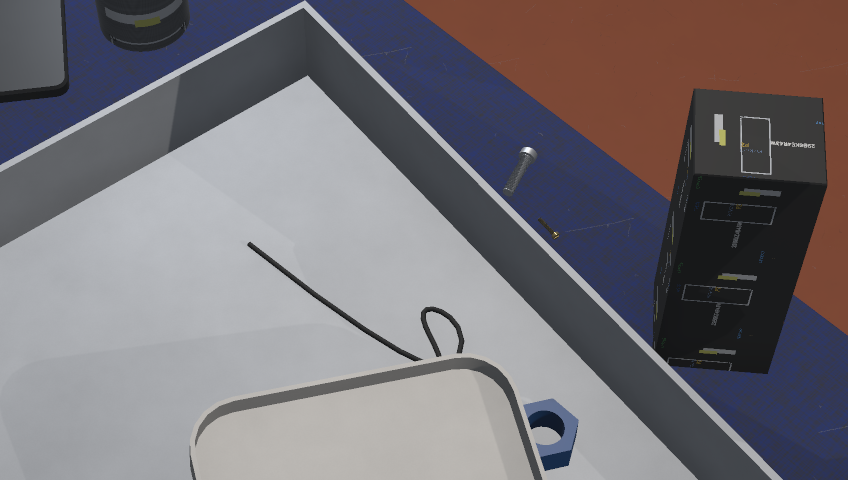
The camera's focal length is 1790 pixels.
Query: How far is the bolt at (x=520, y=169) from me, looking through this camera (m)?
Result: It's about 1.258 meters away.
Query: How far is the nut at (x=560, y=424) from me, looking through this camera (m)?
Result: It's about 1.130 meters away.
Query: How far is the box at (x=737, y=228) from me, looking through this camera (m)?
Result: It's about 1.048 meters away.
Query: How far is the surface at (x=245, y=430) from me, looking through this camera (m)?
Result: It's about 1.084 meters away.
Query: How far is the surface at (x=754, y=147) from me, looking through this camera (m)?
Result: It's about 1.023 meters away.
